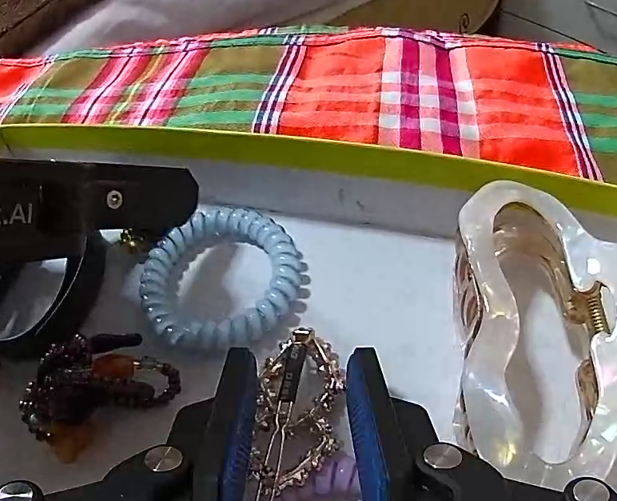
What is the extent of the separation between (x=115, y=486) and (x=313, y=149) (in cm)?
11.4

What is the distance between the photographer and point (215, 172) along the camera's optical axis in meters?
0.169

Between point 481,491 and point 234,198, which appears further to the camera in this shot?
point 234,198

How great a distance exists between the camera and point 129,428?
130 mm

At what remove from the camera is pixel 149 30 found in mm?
406

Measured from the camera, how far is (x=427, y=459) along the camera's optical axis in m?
0.076

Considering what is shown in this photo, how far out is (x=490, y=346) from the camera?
10.1 cm

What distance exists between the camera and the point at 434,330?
142 mm

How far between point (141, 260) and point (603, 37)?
75.4 cm

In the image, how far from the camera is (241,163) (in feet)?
0.537

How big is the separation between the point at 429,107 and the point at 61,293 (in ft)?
0.526

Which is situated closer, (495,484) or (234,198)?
(495,484)

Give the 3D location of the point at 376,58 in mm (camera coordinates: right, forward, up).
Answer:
(33, 222, 92)

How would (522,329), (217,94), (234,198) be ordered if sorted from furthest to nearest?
(217,94) → (234,198) → (522,329)

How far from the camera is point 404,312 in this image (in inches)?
5.77

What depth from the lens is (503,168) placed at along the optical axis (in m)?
0.137

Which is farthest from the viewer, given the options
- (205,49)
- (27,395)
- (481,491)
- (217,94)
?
(205,49)

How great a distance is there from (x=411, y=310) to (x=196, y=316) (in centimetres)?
6.7

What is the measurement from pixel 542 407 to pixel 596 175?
0.101 metres

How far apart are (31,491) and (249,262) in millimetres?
108

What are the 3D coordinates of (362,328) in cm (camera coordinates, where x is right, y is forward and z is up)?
(1.6, 14.4, -2.3)

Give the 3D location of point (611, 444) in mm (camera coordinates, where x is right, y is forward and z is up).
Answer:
(63, 83, -41)
